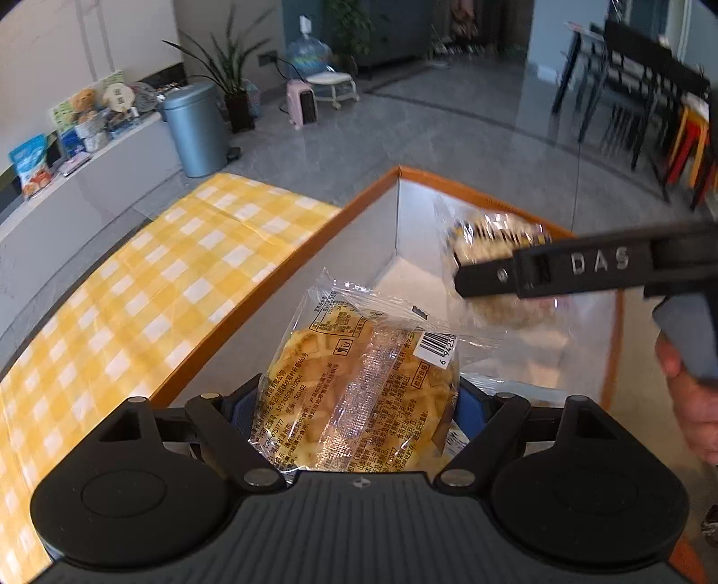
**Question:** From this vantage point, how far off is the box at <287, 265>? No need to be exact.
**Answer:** 20 cm

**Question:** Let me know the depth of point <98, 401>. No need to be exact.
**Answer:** 24 cm

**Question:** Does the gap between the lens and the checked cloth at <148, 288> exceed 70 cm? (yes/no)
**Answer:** No

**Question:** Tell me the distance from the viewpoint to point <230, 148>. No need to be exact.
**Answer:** 135 cm

